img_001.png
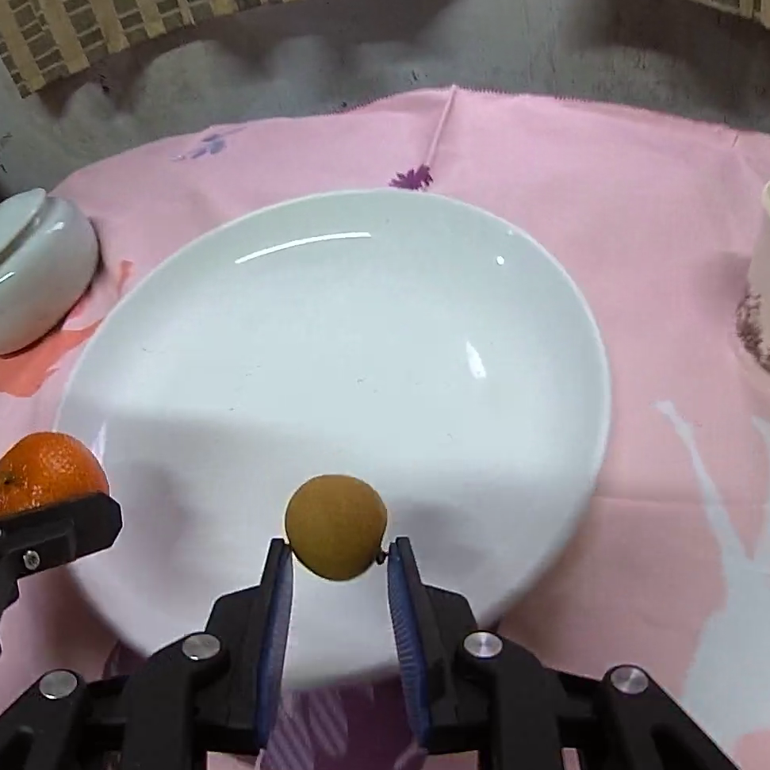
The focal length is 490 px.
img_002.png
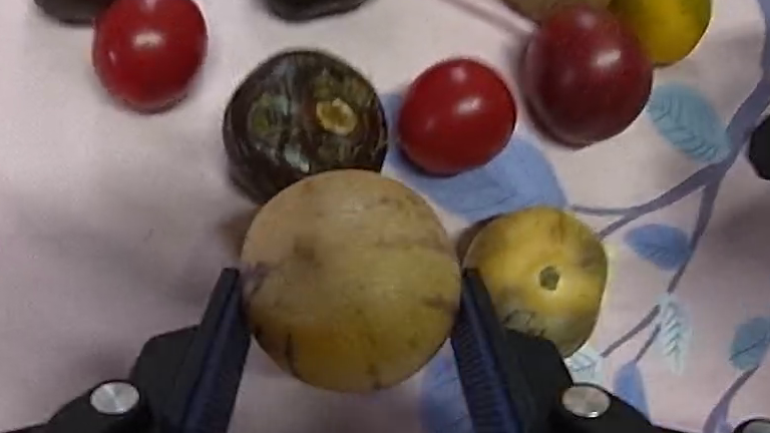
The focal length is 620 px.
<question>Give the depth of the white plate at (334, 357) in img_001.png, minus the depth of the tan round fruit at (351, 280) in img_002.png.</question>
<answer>133 millimetres.</answer>
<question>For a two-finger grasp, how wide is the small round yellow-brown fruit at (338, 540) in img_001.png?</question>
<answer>Approx. 25 millimetres.</answer>
